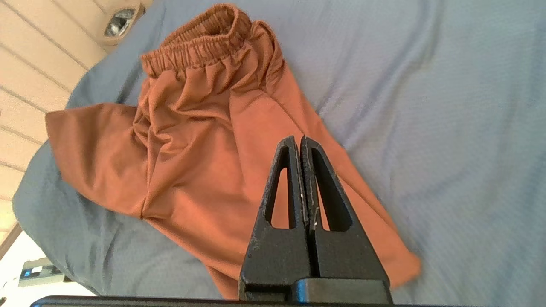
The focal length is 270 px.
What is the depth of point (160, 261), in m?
0.39
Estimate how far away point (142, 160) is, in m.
0.42
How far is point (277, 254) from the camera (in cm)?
7.7
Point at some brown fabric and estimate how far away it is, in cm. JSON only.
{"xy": [165, 159], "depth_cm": 39.4}
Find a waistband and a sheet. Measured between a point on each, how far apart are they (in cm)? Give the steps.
Waistband: at (207, 39), depth ≈ 38.0 cm
Sheet: at (419, 71), depth ≈ 38.4 cm
Offset across the image ≈ 30.2 cm
Depth offset = 38.4 - 38.0 = 0.4 cm
Total distance = √(offset across the image² + depth offset²) = √(30.2² + 0.4²) = 30.2 cm
